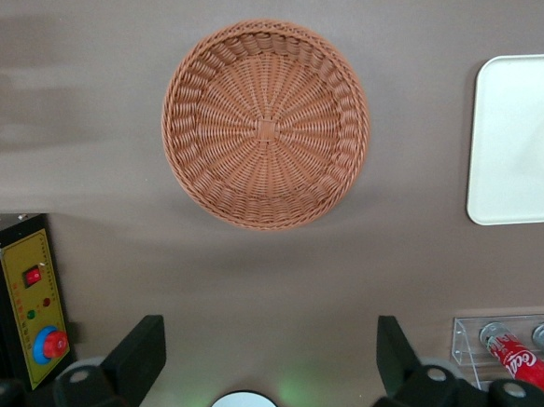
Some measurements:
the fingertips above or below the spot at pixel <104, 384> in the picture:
Above.
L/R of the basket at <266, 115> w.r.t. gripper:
Left.
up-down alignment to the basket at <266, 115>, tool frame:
124 millimeters up.
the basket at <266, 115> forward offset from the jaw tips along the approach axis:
408 millimeters.
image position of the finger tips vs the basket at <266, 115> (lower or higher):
Lower.
